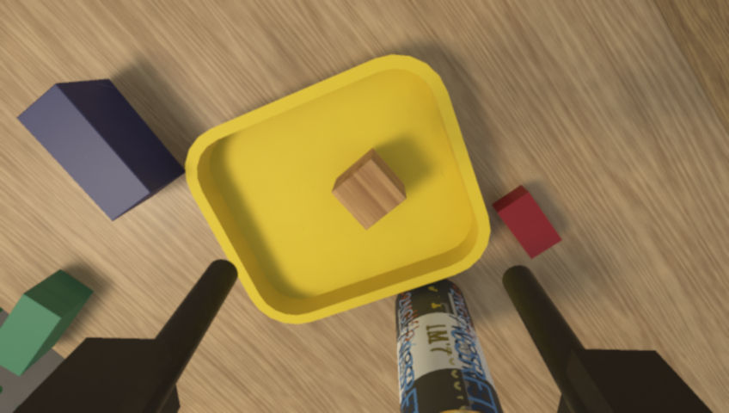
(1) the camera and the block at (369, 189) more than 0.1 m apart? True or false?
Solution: True
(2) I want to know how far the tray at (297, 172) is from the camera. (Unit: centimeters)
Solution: 28.7 cm
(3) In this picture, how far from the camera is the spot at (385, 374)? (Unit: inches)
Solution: 13.6 in
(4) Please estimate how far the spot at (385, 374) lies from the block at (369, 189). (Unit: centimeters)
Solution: 17.6 cm
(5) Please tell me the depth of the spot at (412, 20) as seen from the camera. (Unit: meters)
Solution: 0.255 m
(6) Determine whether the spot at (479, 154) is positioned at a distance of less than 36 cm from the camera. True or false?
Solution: True
